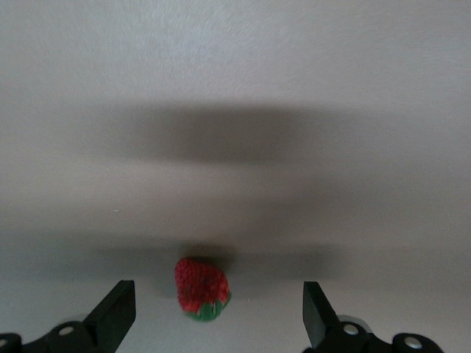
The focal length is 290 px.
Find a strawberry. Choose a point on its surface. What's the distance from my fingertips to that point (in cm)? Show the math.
Where the fingertips would meet: at (219, 287), depth ~ 16.4 cm
Strawberry: at (202, 283), depth ~ 16.5 cm
Forward = object depth - fingertip depth = 16.5 - 16.4 = 0.1 cm
Right of the fingertips ~ -1.0 cm
Down from the fingertips ~ -0.2 cm
Total distance = sqrt(forward**2 + right**2 + down**2) = sqrt(0.1**2 + (-1.0)**2 + (-0.2)**2) = 1.0 cm
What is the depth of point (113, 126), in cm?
15.0
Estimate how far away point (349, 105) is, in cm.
15.3
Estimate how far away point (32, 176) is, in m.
0.156
